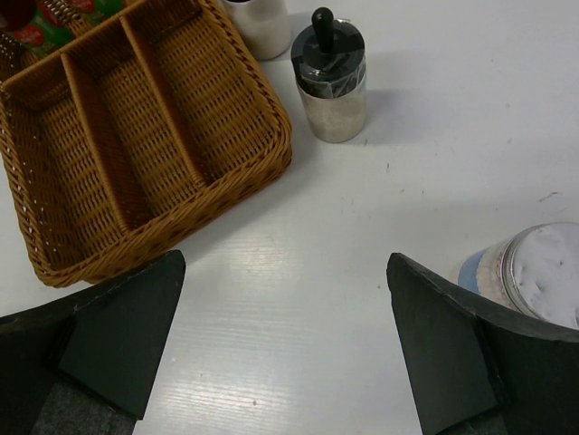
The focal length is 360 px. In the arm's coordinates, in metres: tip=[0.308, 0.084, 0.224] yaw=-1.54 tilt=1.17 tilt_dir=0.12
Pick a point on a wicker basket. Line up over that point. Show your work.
Wicker basket: at (143, 129)
Spot straight below the gripper: (339, 294)
Error right in the image ≈ -0.229 m
Error up in the image ≈ 0.197 m
Image right, in the arm's axes = (cos(yaw), sin(yaw)) = (cos(-1.54), sin(-1.54)) = (0.031, -1.000)
Image up, in the arm's axes = (-sin(yaw), cos(yaw)) = (1.000, 0.031)
Move = error right * image right + error up * image up = -0.229 * (0.031, -1.000) + 0.197 * (1.000, 0.031) = (0.190, 0.235) m
Goal = tip + move = (0.308, 0.084) + (0.190, 0.235) = (0.498, 0.319) m
Distance to move = sqrt(0.190^2 + 0.235^2) = 0.302 m
Lined up to begin with (within 0.02 m)? 0.302 >= 0.02, so no
